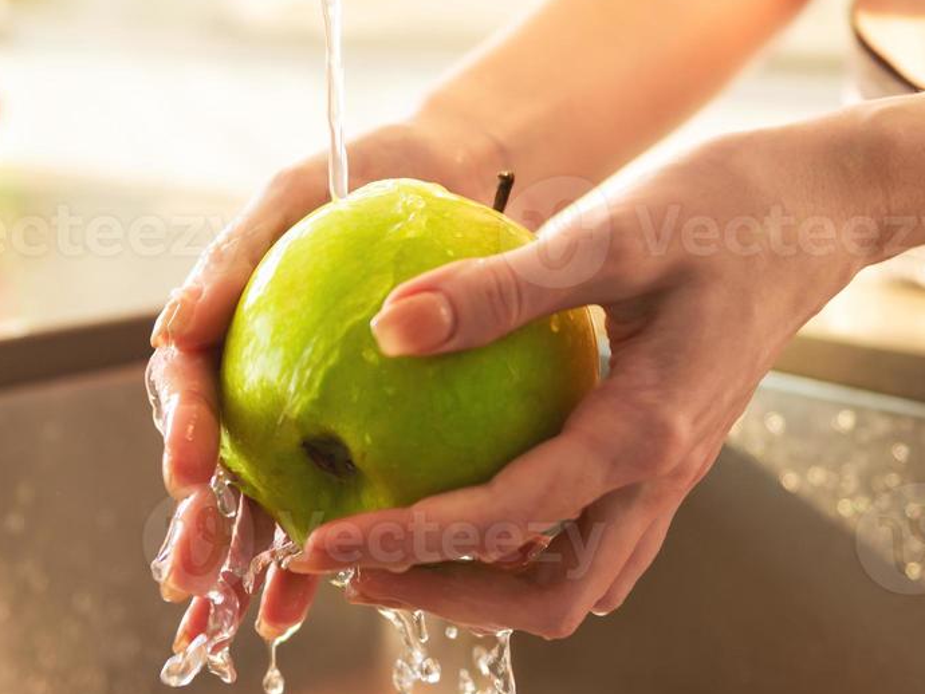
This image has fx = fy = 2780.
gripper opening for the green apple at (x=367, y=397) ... 8.3 cm
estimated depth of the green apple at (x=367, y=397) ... 59.0 cm
